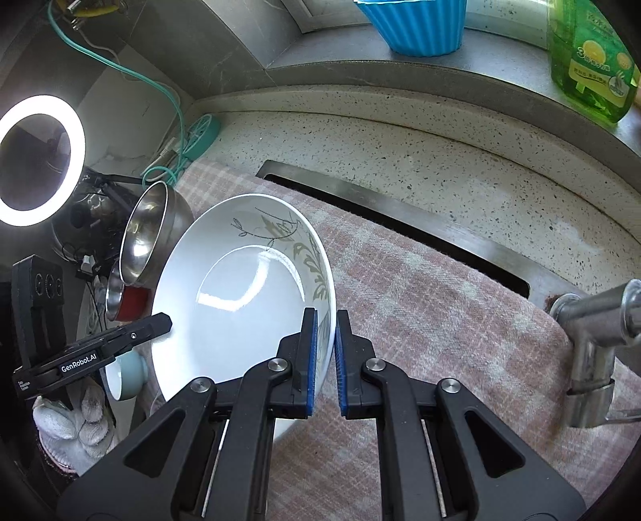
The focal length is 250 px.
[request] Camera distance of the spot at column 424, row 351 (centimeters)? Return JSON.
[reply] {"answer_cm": 15.4}
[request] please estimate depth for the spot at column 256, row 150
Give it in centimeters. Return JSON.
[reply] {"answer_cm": 35.7}
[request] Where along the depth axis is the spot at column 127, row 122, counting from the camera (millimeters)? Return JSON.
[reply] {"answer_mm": 393}
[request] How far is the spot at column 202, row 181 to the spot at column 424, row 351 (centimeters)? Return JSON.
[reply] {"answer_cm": 37.0}
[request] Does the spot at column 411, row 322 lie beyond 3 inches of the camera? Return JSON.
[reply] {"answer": true}
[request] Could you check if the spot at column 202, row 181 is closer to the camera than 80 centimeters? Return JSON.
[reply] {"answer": true}
